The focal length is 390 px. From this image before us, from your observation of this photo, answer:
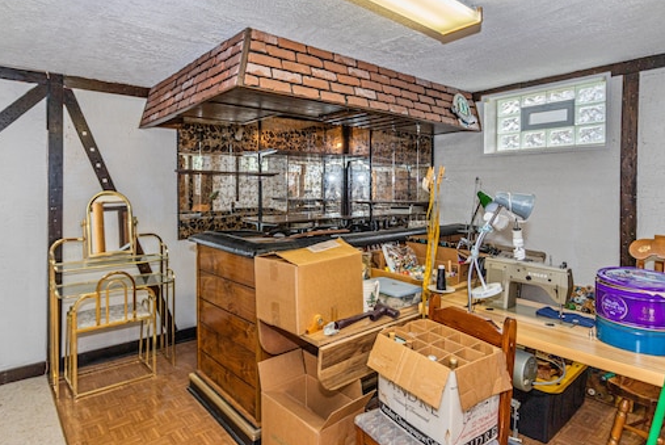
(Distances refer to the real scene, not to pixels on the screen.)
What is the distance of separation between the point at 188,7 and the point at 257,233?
1.68 metres

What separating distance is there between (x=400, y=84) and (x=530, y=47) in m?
0.98

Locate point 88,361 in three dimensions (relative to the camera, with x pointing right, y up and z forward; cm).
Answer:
(-217, -123, 347)

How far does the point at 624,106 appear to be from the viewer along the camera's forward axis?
10.0ft

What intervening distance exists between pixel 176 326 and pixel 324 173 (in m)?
2.25

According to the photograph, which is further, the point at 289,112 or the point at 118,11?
the point at 289,112

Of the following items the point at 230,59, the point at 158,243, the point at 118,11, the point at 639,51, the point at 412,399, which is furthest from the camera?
the point at 158,243

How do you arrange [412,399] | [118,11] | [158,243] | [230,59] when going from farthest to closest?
[158,243], [230,59], [118,11], [412,399]

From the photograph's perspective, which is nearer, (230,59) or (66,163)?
(230,59)

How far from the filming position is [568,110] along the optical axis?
133 inches

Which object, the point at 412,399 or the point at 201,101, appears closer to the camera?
the point at 412,399

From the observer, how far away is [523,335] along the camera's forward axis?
1897 millimetres

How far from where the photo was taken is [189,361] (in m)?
3.59

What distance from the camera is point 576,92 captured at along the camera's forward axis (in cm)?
334

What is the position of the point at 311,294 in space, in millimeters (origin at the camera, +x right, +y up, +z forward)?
(-105, -348, 1931)

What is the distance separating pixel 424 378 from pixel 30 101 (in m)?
3.53

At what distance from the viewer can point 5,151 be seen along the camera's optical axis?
9.78 feet

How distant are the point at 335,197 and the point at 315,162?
0.47 meters

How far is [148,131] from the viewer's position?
3.61 metres

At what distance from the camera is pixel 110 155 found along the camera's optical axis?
11.3 feet

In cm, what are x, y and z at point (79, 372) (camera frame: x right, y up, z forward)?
(-216, -127, 333)

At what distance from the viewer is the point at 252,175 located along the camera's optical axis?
403 centimetres

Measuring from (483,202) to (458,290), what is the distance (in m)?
0.64
